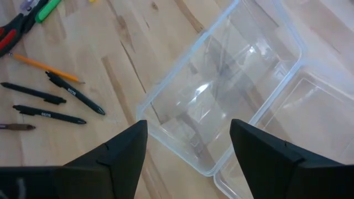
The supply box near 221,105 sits 0.16 m from the gripper's fingertips.
